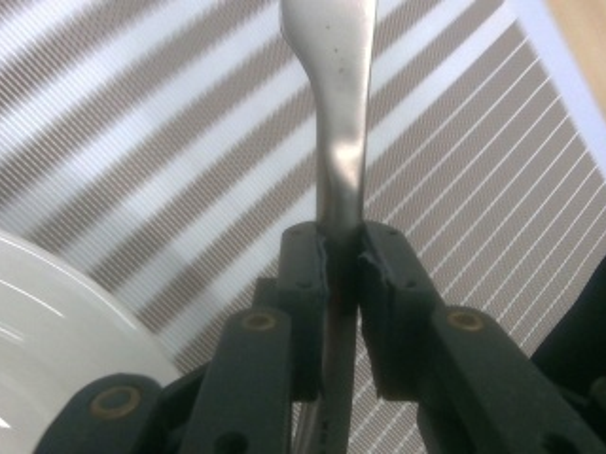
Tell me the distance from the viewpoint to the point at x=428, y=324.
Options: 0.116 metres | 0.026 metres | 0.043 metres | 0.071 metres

0.071 metres

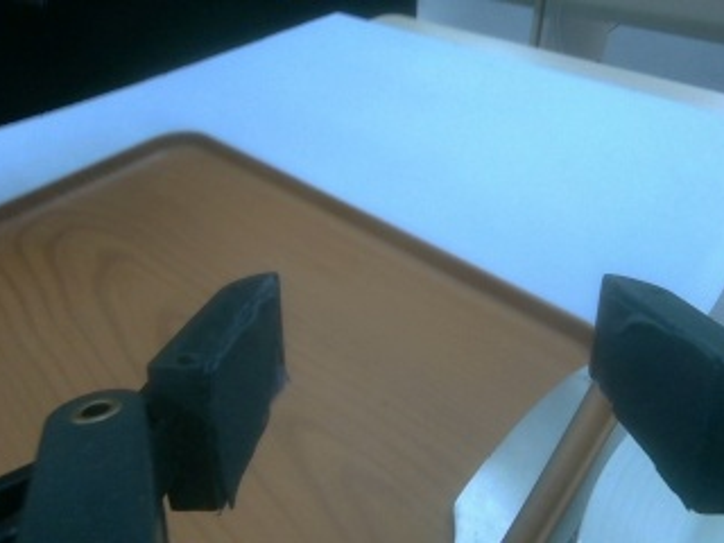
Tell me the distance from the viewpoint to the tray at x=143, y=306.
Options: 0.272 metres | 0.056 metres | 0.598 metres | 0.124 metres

0.272 metres

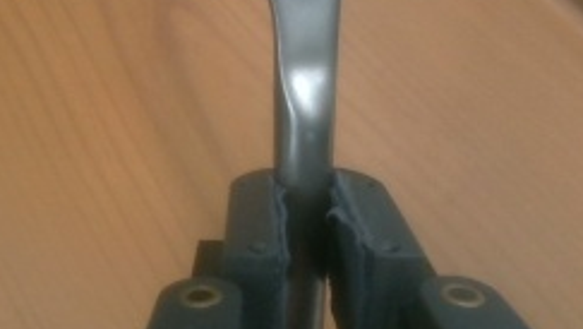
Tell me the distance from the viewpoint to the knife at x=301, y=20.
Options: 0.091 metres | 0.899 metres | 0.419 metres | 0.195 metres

0.091 metres

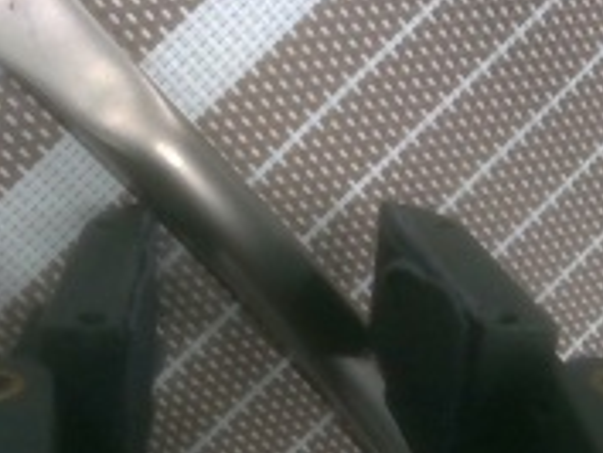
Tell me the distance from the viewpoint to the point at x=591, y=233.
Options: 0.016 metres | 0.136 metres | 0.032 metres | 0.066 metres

0.136 metres

